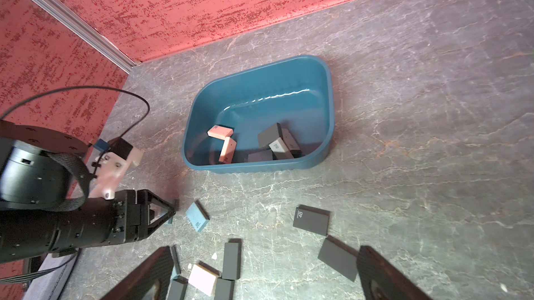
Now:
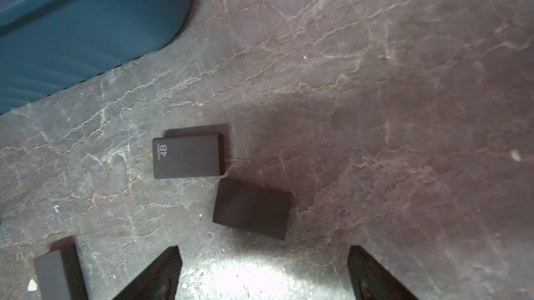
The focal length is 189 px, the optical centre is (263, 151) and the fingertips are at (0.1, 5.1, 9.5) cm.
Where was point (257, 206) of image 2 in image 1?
[342, 258]
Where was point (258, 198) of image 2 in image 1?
[343, 255]
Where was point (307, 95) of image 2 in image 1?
[377, 211]
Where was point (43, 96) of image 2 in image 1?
[248, 171]
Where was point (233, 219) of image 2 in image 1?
[329, 261]
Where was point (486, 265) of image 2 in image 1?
out of view
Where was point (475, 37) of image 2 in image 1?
[478, 213]
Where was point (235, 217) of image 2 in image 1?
[330, 260]
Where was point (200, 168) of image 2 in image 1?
[316, 229]
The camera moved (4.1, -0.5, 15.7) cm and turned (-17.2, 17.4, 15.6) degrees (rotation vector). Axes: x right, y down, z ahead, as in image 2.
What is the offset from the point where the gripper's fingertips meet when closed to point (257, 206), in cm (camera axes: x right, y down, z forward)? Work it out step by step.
Match in image 1: (342, 258)
Lens distortion: small, but non-square pixels can throw off triangulation
Depth by eye: about 11.0 cm
Right of the camera: about -0.3 cm
Down from the camera: about 3.0 cm
Offset = (right, down, depth) - fingertips = (-0.3, 3.0, 11.0) - (0.1, 5.1, 9.5) = (-0.4, -2.1, 1.5) cm
Between the fingers? no
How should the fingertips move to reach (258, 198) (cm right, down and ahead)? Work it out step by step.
Match in image 1: (343, 255)
Lens distortion: small
With the camera's turn undone = (343, 255) rotated by (17.2, -17.4, -15.6) degrees = (291, 171)
Disparity in x = 291 - 258 = 33 px
Pixels from centre = 291 - 263 = 28 px
Depth = (focal length * move right - pixels from centre * move ahead) / disparity = (189 * 4.1 - 28 * 15.7) / 33 = (774.9 - 439.6) / 33 = 335.3 / 33 = 10.2 cm
Right of the camera = (x - centre x) * depth / focal length = (258 - 263) * 10.2 / 189 = -0.3 cm
Down from the camera = (y - centre y) * depth / focal length = (198 - 151) * 10.2 / 189 = 2.5 cm
Offset = (right, down, depth) - fingertips = (-0.3, 2.5, 10.2) - (0.1, 5.1, 9.5) = (-0.4, -2.6, 0.7) cm
Between the fingers? no
